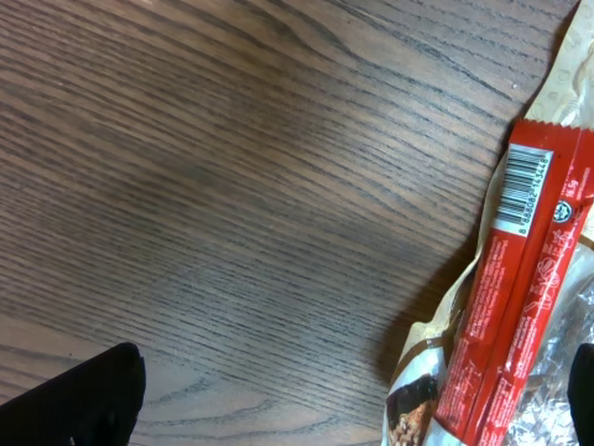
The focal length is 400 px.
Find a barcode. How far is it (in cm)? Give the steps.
Pixel: (527, 160)
Edge pixels: (510, 232), (531, 147)
Size in pixels = sqrt((531 - 510)^2 + (232 - 147)^2) = 88 px
Actual size: about 3.2 cm
Distance from the camera = focal length * actual size / size in pixels = 400 * 3.2 / 88 = 14.5 cm
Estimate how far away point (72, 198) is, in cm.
15.5
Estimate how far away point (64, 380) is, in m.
0.068
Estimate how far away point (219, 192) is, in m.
0.157
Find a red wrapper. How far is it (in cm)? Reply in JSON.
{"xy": [557, 156], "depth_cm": 14.4}
